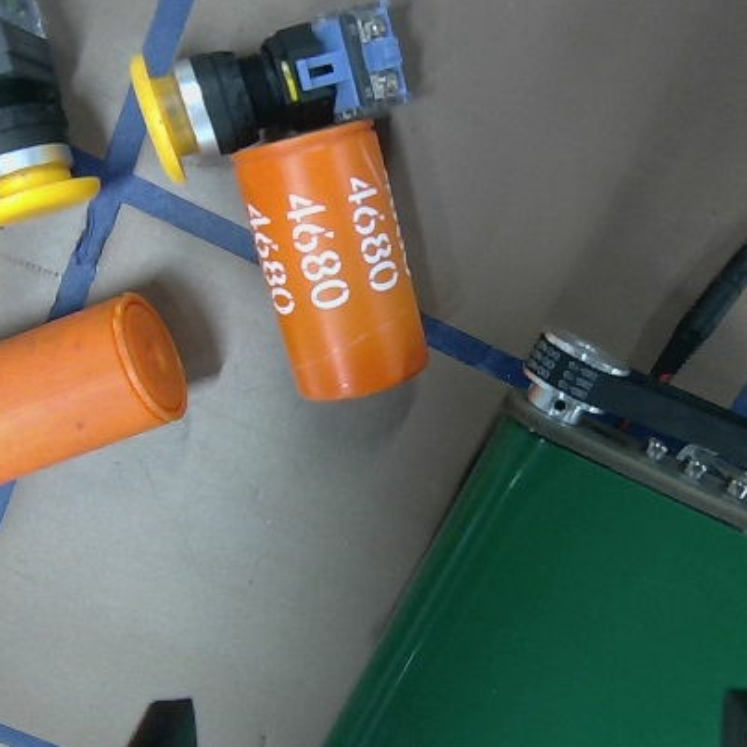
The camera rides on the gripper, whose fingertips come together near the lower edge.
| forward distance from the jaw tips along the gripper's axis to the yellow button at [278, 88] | 10.8 cm. |
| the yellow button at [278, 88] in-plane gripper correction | Left by 4.4 cm, up by 13.9 cm. |
